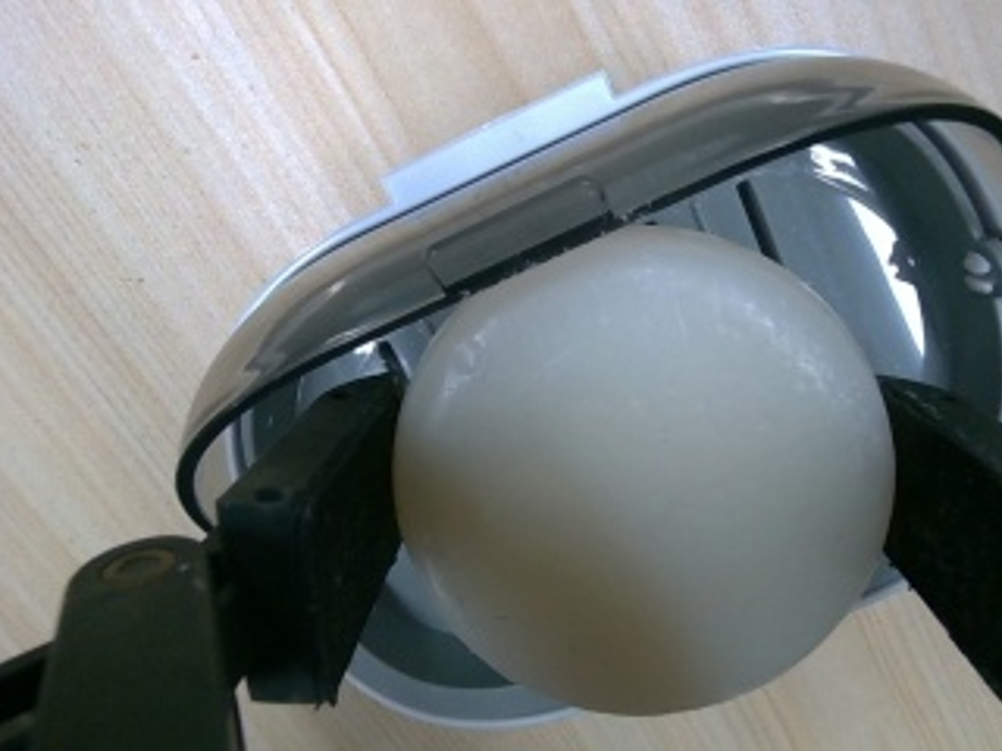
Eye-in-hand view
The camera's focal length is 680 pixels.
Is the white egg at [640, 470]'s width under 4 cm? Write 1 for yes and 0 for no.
0
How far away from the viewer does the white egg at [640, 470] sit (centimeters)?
7.8 cm.
